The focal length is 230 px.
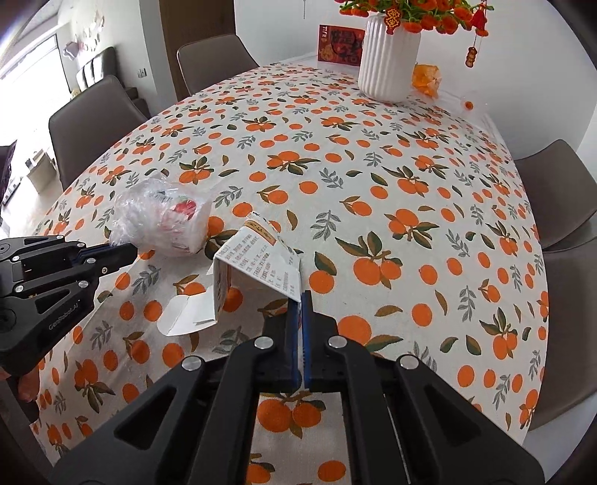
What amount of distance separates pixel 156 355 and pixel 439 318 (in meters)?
0.241

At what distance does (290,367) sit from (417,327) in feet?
0.457

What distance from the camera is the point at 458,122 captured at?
41.6 cm

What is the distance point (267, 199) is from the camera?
0.784 feet

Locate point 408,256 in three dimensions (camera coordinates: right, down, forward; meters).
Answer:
(0.105, 0.016, 0.200)

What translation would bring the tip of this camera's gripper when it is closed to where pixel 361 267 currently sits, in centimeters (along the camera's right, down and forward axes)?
(5.4, -1.3, 6.5)

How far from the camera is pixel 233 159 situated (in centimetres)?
28.1

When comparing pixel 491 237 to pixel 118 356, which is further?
pixel 491 237

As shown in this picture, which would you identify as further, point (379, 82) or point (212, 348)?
point (379, 82)

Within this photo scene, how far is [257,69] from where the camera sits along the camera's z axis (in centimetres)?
57.7

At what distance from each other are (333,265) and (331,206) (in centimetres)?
6.9

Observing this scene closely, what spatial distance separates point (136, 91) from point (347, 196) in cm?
262.5

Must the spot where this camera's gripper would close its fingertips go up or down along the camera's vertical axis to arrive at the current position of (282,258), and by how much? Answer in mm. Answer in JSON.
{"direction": "up", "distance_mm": 24}

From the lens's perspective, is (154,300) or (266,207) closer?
(154,300)

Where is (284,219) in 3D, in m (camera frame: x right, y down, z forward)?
(-0.013, -0.020, 0.224)

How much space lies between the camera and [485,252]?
0.665ft

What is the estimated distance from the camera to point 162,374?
13.6 centimetres

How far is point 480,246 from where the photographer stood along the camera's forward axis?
20.7 centimetres

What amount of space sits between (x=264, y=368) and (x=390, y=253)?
0.167 m

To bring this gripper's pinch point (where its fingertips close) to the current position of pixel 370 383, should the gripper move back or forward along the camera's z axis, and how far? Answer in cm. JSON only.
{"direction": "back", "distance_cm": 7.2}

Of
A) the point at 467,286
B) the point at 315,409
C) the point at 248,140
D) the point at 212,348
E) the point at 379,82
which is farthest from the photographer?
the point at 379,82

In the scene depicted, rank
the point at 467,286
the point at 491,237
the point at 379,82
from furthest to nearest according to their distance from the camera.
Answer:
the point at 379,82, the point at 491,237, the point at 467,286

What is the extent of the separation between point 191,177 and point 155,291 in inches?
6.04

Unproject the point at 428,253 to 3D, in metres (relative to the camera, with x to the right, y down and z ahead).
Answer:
(0.129, 0.013, 0.202)

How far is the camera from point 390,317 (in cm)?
16.8

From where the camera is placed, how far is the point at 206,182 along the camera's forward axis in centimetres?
25.5

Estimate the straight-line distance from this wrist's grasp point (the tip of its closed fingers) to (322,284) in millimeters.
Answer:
59
